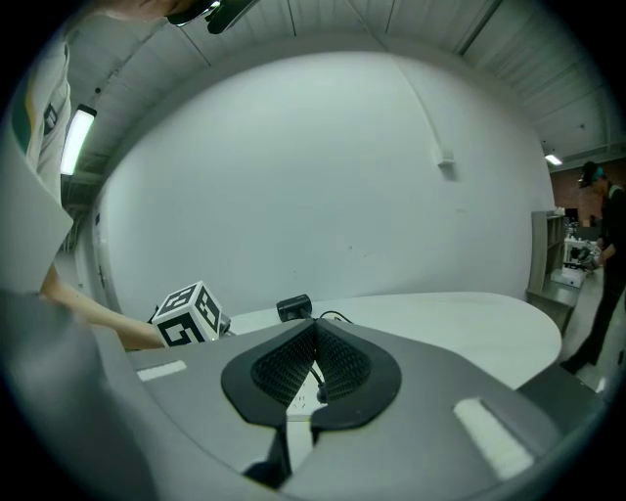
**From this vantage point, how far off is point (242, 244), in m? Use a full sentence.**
The distance from the camera to point (242, 244) comes out to 0.628 meters.

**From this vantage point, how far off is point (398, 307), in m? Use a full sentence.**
The distance from the camera to point (398, 307) comes out to 0.471 meters.

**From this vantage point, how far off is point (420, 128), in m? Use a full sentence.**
The distance from the camera to point (420, 128) comes out to 0.517 meters.

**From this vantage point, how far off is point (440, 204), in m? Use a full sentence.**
The distance from the camera to point (440, 204) comes out to 0.549 meters.

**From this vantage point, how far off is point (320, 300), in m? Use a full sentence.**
The distance from the camera to point (320, 300) comes out to 0.629 meters.

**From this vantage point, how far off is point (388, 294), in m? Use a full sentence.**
The distance from the camera to point (388, 294) comes out to 0.601 meters.

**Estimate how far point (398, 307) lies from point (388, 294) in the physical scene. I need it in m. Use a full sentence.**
distance from point (388, 294) to point (398, 307) is roughly 0.133 meters

